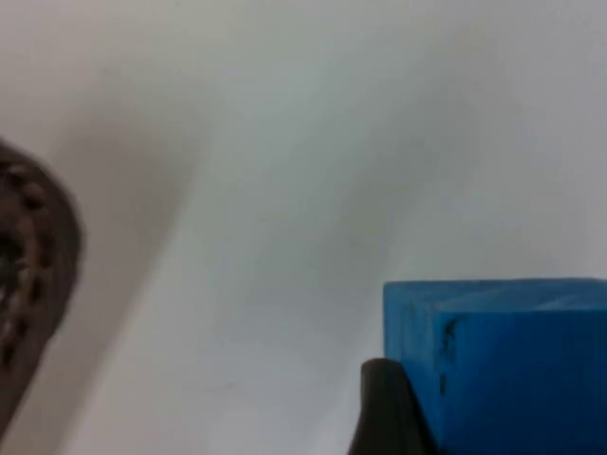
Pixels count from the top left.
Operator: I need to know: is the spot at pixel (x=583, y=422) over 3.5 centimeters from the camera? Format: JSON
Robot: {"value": true}
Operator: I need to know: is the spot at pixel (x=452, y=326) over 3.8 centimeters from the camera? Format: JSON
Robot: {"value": true}
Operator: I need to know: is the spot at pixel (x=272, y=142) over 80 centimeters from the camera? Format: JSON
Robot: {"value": false}
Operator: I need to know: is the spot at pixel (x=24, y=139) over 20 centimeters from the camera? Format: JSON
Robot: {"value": true}
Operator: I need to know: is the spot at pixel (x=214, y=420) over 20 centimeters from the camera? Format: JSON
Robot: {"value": true}
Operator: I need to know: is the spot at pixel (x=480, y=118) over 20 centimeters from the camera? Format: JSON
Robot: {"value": true}
